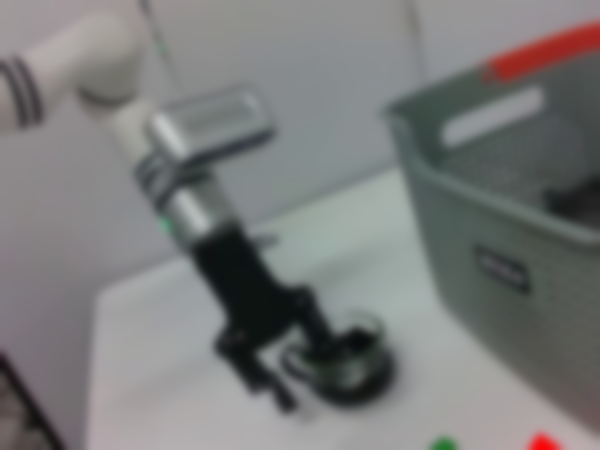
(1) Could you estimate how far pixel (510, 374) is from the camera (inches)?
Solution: Close to 17.1 inches.
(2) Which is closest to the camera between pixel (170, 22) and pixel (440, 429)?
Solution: The nearer one is pixel (440, 429).
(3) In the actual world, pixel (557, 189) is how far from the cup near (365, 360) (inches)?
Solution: They're about 11.7 inches apart.
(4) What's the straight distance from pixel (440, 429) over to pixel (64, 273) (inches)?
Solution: Close to 24.8 inches.
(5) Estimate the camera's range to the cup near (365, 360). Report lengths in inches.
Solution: Roughly 17.1 inches.
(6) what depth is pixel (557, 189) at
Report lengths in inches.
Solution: About 23.1 inches from the camera.
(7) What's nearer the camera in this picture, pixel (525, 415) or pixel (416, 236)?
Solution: Closer: pixel (525, 415)
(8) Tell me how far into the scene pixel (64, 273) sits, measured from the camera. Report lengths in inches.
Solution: Looks like 33.1 inches.
